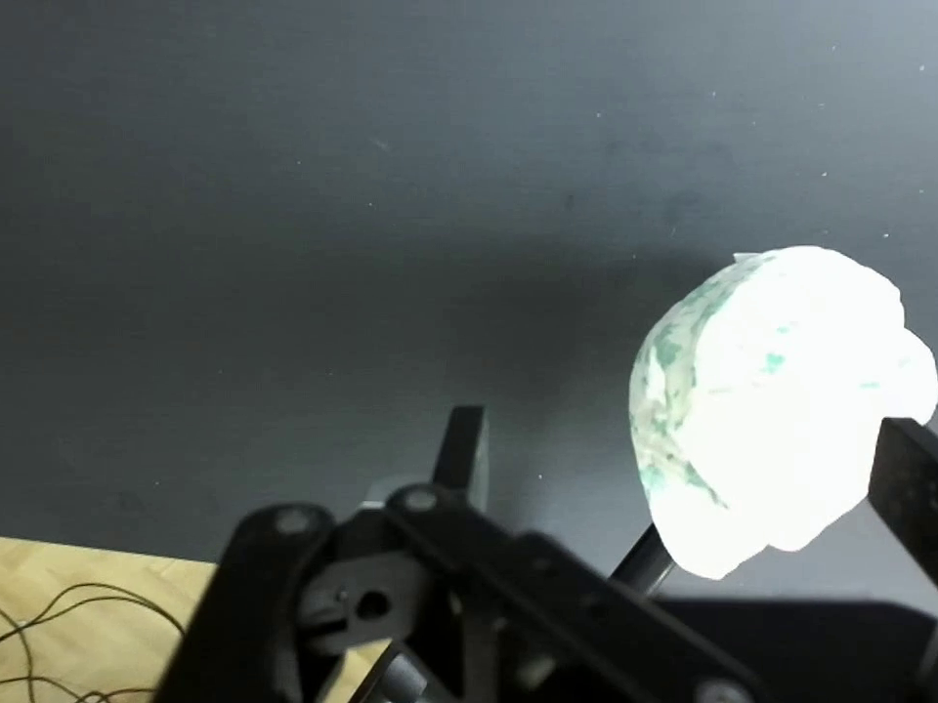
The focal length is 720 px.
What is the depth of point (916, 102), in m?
0.399
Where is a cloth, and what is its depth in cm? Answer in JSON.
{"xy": [792, 401], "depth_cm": 25.2}
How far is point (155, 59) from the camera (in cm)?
41.0
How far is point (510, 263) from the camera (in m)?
0.453
